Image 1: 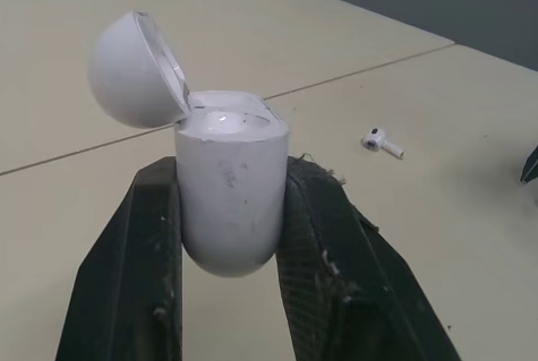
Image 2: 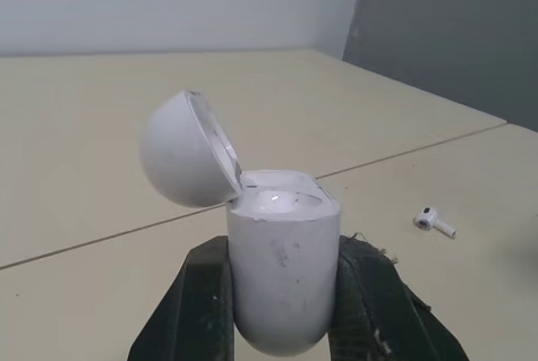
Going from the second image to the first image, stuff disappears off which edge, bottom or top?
top
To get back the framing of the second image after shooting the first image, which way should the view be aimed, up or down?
up
